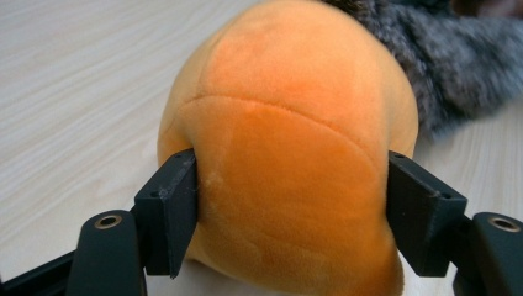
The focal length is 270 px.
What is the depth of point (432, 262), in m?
0.069
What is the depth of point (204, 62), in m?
0.087
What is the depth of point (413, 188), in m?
0.073
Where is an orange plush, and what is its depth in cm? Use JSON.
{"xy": [291, 107], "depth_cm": 7.2}
